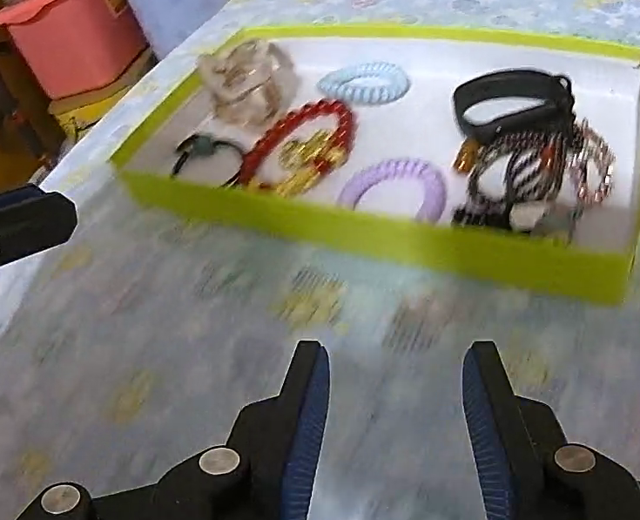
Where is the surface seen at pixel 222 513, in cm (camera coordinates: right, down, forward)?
(-1.5, 3.8, 7.3)

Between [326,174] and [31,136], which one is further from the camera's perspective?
[31,136]

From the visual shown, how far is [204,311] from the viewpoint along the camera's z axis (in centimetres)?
24.6

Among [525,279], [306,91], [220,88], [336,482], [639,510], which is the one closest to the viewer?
[639,510]

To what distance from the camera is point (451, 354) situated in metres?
0.198

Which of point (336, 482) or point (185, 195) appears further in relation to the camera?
point (185, 195)

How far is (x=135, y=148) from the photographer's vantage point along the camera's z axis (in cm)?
31.1

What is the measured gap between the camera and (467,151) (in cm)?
25.5

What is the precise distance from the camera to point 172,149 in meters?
0.336

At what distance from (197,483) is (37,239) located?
13.3 centimetres

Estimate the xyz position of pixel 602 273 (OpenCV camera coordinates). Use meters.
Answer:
(0.102, 0.006, 0.175)

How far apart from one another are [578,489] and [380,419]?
0.127 meters

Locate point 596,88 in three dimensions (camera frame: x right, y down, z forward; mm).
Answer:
(156, -97, 264)

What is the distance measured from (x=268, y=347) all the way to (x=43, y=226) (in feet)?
0.339

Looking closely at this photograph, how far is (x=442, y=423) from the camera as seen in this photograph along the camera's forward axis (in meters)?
0.182

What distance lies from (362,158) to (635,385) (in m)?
0.178

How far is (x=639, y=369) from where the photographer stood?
6.66 inches

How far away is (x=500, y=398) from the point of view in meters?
0.092

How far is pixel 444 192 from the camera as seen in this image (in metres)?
0.249

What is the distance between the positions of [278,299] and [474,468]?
0.370 feet

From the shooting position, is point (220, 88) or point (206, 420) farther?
point (220, 88)

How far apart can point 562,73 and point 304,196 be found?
0.533 feet

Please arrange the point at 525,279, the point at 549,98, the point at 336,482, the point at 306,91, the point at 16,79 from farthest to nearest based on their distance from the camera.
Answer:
the point at 16,79, the point at 306,91, the point at 549,98, the point at 525,279, the point at 336,482
